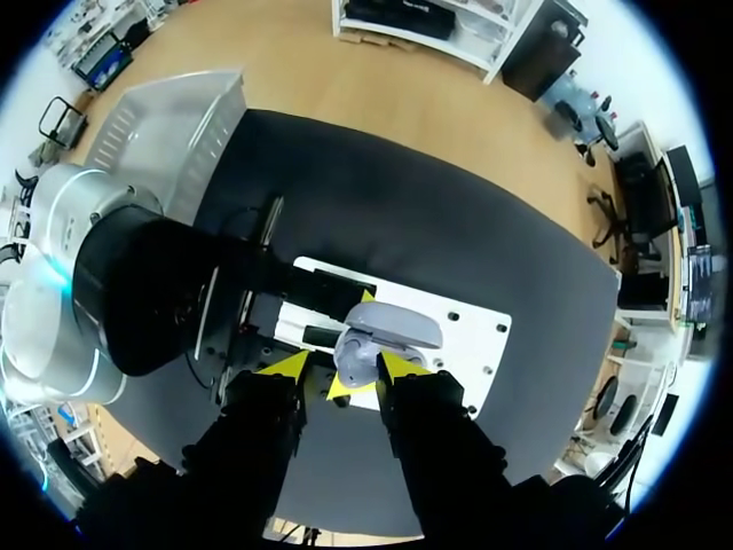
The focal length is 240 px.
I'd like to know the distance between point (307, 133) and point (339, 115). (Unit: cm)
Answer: 100.9
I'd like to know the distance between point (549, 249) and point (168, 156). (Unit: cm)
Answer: 65.5
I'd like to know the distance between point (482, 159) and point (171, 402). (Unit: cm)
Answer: 153.8
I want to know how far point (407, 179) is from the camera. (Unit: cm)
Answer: 29.6
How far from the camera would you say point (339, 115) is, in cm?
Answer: 109.7
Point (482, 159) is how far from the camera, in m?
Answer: 1.105
